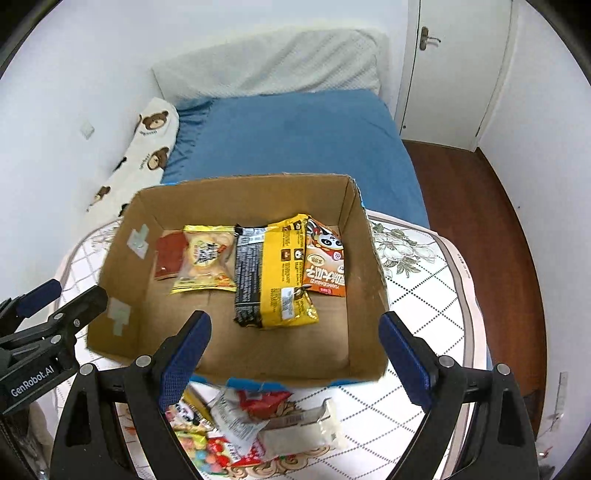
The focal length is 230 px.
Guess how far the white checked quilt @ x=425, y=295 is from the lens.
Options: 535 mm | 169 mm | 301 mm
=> 301 mm
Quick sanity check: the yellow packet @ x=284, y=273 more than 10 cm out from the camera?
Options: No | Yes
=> Yes
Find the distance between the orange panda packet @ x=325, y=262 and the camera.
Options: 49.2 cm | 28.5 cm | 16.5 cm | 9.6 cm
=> 28.5 cm
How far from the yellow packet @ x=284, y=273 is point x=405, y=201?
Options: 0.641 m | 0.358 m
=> 0.641 m
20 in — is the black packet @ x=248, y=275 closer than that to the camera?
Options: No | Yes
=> Yes
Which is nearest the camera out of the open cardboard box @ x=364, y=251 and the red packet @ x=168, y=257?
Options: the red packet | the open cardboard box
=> the open cardboard box
